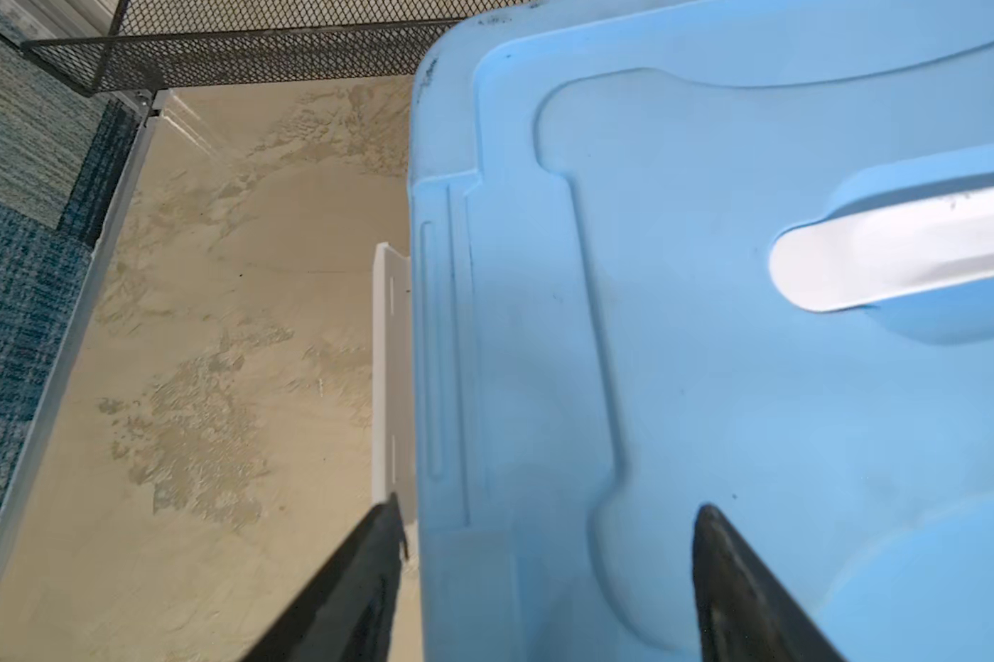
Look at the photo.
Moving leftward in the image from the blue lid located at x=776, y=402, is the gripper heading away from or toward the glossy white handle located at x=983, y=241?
Away from.
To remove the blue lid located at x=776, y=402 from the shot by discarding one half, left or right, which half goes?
Right.
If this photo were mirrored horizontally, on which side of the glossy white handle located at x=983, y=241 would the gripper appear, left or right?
Right.
